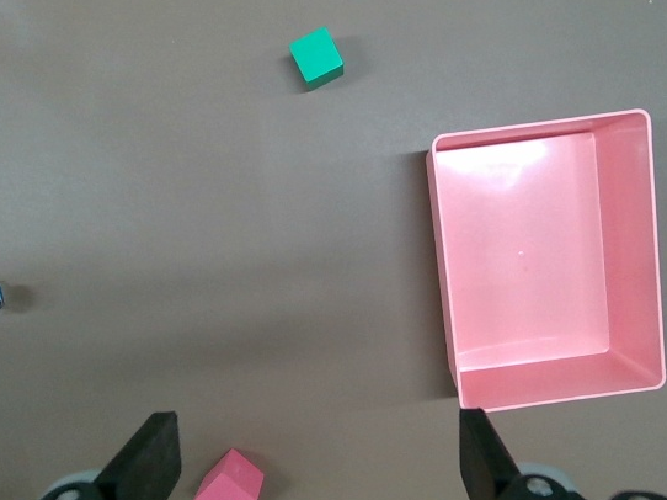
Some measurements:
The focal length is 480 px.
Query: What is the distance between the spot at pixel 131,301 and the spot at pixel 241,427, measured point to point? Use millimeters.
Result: My estimate is 229 mm.
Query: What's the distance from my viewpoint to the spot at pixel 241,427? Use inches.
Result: Depth: 26.2 in.
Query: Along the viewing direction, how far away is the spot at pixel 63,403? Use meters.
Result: The camera is 0.667 m from the spot at pixel 63,403.
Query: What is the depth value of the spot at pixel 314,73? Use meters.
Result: It's 0.553 m away.
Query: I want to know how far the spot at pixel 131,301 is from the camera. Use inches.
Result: I'd estimate 25.4 in.
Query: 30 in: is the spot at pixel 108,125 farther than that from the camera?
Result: Nope.
